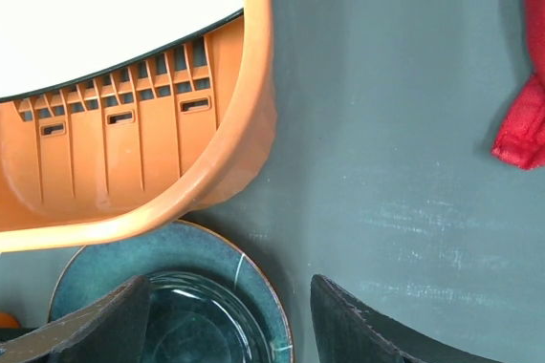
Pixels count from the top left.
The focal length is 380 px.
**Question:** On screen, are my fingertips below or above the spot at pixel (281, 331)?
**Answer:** above

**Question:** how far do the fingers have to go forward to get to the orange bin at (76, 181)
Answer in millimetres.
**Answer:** around 153 millimetres

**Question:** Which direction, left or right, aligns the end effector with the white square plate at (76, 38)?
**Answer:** left

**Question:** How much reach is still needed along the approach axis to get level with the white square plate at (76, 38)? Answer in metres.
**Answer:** around 0.209 metres

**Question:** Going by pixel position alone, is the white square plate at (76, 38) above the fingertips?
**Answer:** yes

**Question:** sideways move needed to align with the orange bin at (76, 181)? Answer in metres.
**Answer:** 0.131 metres to the left

